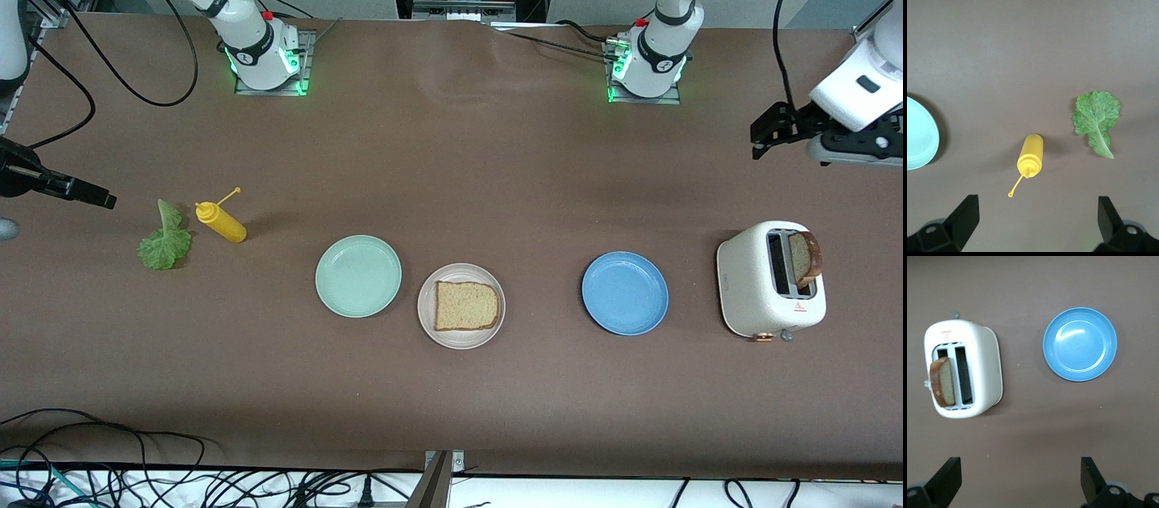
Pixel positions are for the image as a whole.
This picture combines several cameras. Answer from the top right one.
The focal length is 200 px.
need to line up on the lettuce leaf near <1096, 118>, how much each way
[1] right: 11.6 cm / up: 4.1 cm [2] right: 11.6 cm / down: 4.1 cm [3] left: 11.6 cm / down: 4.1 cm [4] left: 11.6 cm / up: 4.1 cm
[1]
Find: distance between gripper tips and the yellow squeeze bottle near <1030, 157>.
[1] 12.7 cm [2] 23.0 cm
[2]
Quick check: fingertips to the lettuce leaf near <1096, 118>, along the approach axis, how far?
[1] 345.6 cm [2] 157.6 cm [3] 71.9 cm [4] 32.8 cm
[4]
